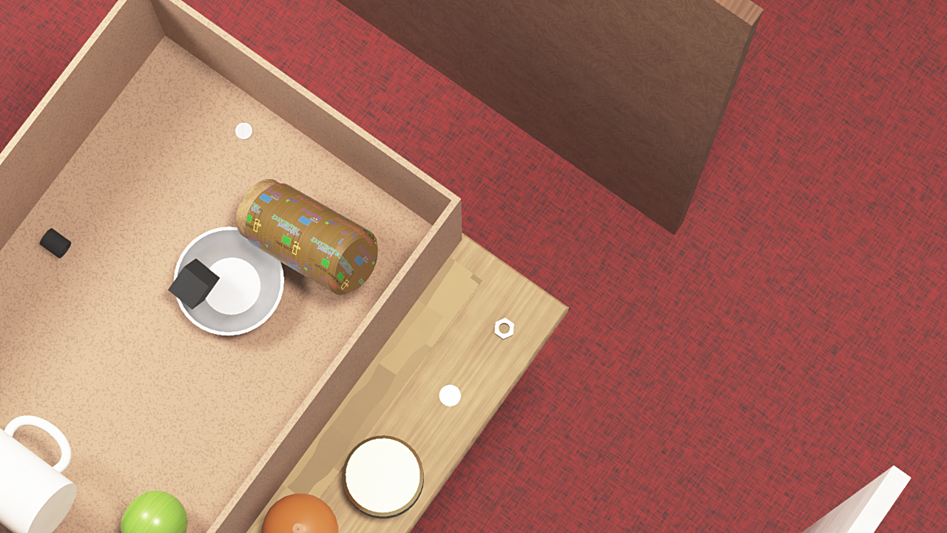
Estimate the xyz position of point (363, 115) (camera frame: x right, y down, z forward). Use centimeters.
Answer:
(-14.7, -20.2, 378.9)

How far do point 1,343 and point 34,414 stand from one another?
0.085 m

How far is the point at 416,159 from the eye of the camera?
3779 millimetres

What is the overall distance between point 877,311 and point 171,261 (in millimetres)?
1117

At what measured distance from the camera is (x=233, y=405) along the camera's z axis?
3002 millimetres

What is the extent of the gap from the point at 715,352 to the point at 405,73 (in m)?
0.558

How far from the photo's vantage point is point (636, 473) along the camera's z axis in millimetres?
3705

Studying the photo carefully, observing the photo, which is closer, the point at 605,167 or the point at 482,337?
the point at 482,337

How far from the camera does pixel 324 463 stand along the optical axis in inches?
117.83

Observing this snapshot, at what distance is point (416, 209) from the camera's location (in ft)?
9.879

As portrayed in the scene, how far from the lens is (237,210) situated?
2953mm

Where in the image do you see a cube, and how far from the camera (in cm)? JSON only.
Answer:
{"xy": [194, 283], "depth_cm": 295.5}

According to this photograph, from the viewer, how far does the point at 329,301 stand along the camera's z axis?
9.913 feet

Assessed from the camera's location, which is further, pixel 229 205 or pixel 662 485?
pixel 662 485

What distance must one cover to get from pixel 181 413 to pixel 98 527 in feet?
0.485

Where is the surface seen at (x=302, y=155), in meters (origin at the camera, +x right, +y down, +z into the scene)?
(-0.184, -0.119, 3.049)

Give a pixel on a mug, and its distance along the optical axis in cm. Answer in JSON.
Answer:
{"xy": [33, 482], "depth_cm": 283.5}

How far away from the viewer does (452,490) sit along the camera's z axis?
3.701 metres

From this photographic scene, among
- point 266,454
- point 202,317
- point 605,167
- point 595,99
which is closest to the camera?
point 266,454
